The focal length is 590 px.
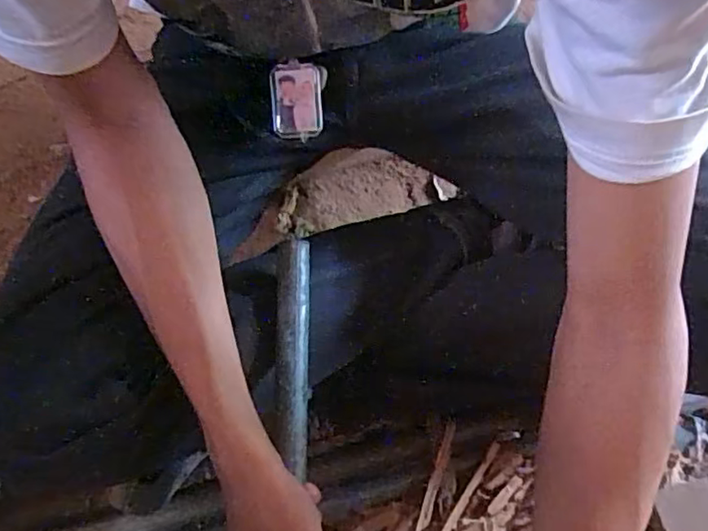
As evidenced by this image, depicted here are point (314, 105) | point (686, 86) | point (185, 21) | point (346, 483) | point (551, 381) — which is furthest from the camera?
point (346, 483)

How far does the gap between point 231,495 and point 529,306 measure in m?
0.312

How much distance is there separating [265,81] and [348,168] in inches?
9.97

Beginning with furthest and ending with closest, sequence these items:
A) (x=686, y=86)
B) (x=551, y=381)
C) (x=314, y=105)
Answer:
(x=314, y=105), (x=551, y=381), (x=686, y=86)

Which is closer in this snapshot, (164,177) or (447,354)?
(164,177)

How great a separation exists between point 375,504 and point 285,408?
0.533 ft

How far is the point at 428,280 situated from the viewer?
0.546 meters

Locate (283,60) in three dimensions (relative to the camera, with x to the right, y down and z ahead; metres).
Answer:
(-0.055, -0.162, 0.468)

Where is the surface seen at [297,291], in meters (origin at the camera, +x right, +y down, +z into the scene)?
(-0.042, 0.020, 0.439)

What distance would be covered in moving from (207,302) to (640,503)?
282 millimetres

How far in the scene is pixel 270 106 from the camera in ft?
1.578

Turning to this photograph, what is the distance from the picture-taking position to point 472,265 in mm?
544

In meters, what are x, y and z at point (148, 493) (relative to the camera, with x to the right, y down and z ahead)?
(-0.162, 0.181, 0.468)

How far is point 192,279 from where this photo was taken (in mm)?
391

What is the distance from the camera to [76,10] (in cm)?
32.0

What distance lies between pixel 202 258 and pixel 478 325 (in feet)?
0.884

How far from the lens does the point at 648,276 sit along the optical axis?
293 mm

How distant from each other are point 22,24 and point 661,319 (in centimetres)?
36.9

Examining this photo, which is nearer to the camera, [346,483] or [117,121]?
[117,121]

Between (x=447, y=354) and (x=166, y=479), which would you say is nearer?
(x=166, y=479)

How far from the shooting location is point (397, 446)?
53.1 centimetres

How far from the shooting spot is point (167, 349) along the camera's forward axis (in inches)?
15.11

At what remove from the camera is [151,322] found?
1.277ft
